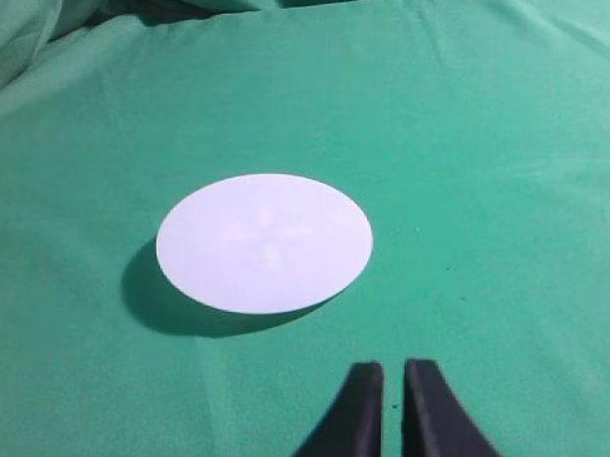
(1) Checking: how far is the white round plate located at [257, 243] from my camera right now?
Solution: 34 cm
